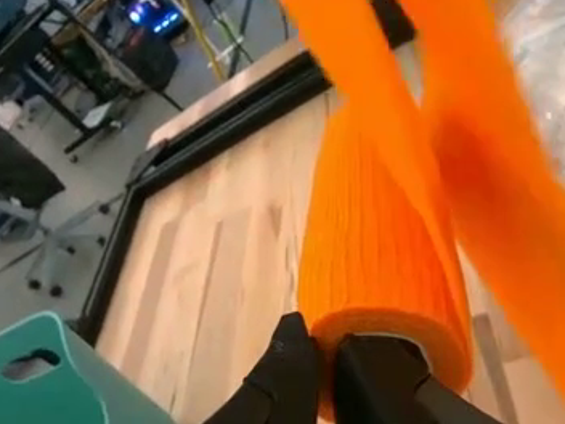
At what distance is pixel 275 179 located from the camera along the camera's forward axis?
1.604 feet

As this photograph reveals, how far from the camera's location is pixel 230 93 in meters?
0.70

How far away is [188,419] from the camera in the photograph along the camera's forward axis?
350 millimetres

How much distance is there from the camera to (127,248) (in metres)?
0.59

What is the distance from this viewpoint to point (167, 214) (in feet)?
1.92

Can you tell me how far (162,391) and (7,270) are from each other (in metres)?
3.82

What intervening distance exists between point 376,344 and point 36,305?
326.8 centimetres

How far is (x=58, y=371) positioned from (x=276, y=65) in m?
0.44

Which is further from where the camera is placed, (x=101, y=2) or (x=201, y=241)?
(x=101, y=2)

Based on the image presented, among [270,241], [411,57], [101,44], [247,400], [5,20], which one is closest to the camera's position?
[247,400]

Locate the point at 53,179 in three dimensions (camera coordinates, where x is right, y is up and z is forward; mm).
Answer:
(-1204, 171, 2732)

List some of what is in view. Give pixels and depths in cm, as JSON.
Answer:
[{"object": "orange bandage", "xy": [378, 320], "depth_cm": 9.0}]

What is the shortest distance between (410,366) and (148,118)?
13.117 ft

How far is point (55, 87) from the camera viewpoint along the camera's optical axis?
444.7 cm

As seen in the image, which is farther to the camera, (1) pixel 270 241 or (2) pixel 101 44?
(2) pixel 101 44

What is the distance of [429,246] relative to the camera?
0.11 m

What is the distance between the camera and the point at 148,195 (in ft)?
2.12

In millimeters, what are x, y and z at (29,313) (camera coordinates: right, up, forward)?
(-1462, -590, 2946)
